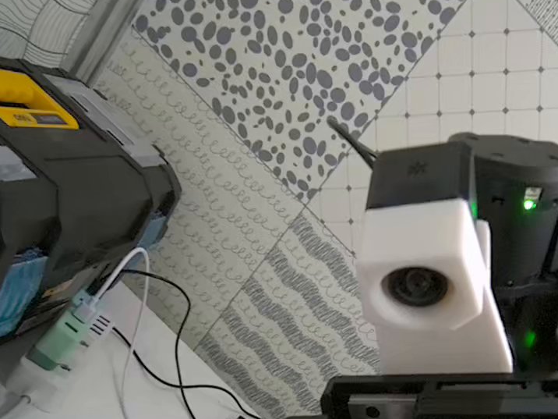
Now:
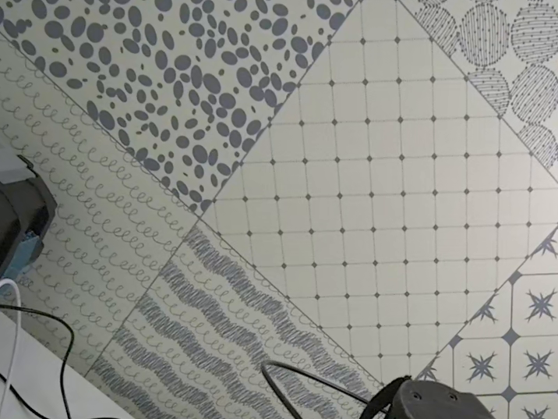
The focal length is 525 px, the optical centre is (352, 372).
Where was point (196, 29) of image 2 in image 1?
[313, 29]
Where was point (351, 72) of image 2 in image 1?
[458, 65]
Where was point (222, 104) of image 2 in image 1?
[333, 99]
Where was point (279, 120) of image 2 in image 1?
[385, 112]
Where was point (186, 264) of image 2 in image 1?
[290, 249]
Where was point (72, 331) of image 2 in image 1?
[188, 304]
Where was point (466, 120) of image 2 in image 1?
out of view
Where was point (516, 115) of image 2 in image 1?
out of view
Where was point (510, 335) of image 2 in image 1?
out of view
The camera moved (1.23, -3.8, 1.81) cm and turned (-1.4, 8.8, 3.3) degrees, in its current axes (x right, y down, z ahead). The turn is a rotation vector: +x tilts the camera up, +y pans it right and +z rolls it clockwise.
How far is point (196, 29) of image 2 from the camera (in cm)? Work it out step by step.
Match in image 1: (313, 29)
Lens distortion: small, but non-square pixels can throw off triangulation
Estimated depth ≈ 63.3 cm
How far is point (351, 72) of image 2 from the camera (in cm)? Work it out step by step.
Match in image 1: (458, 65)
Lens distortion: small, but non-square pixels can throw off triangulation
Estimated depth ≈ 64.2 cm
